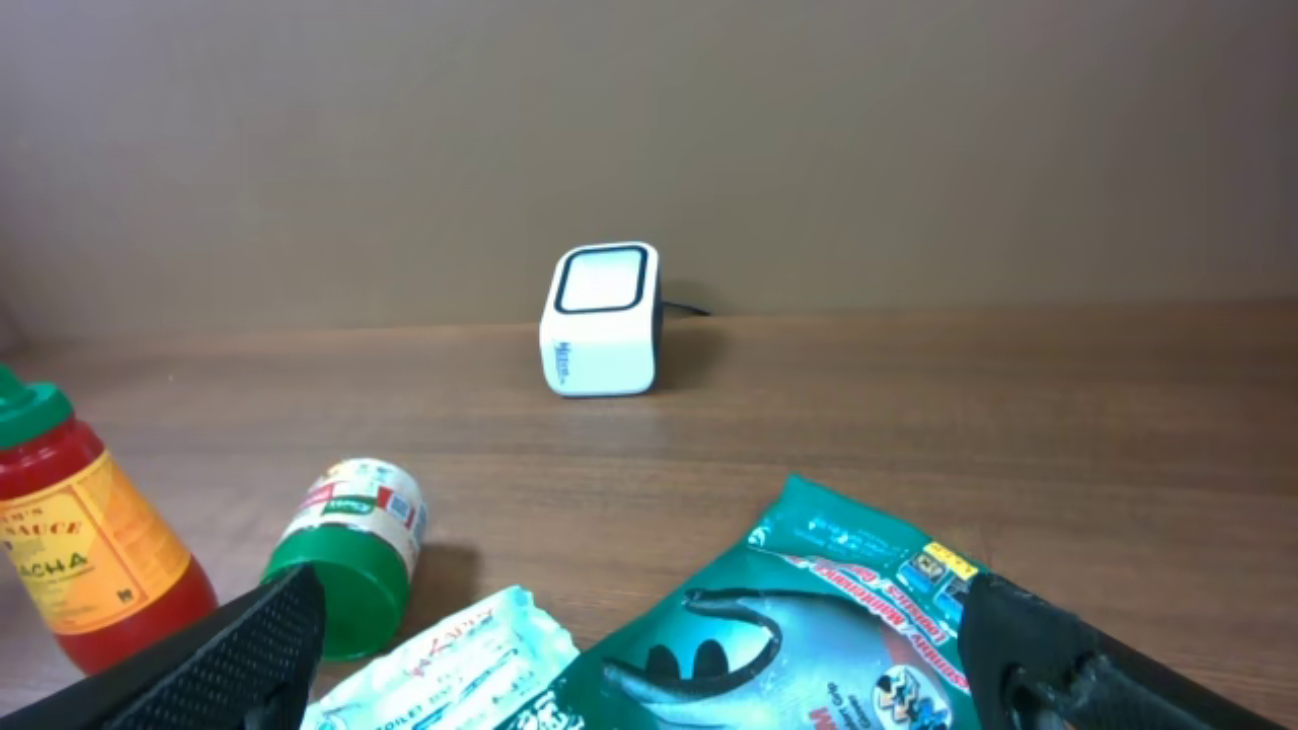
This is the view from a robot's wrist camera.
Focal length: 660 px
[request] What's the depth of the green-lidded jar @ 353,534 in this frame?
A. 18.5 inches B. 12.3 inches C. 5.4 inches D. 8.2 inches
[reply] B
[request] Jaw opening for the white barcode scanner @ 601,321?
A. 7.3 inches B. 3.7 inches C. 14.7 inches D. 1.8 inches
[reply] B
[request] Of the teal wipes packet @ 800,639 and the white barcode scanner @ 601,321, which one is farther from the camera?
A. the white barcode scanner B. the teal wipes packet
[reply] A
